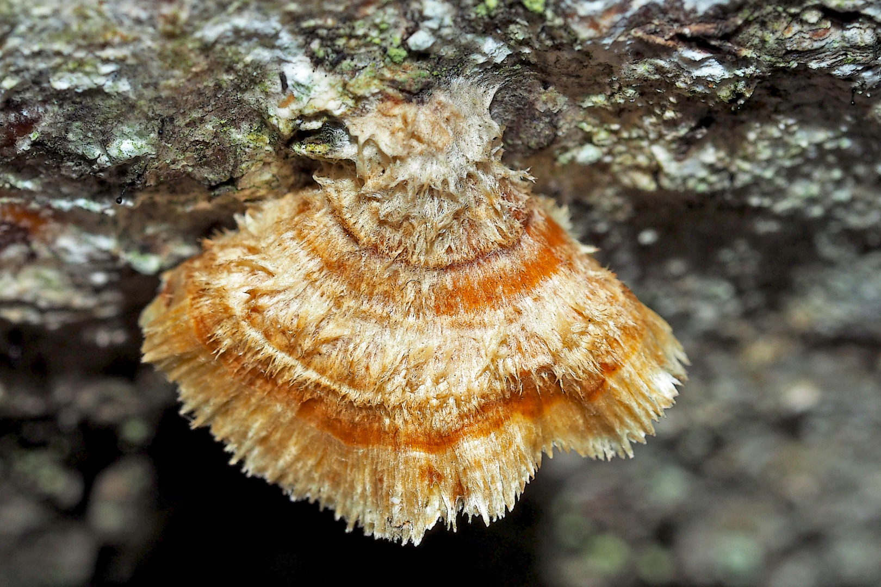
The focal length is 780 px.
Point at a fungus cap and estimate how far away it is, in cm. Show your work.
Position in the image: (410, 328)
Endpoints: (146, 314), (678, 345)
Span in pixels = √((678 - 146)² + (345 - 314)²) = 533 px
Actual span ≈ 2.9 cm
Distance from the camera = focal length × actual span / span in pixels = 780 × 2.9 / 533 = 4.2 cm
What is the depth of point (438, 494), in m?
0.04
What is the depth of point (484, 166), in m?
0.04
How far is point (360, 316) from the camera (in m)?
0.04
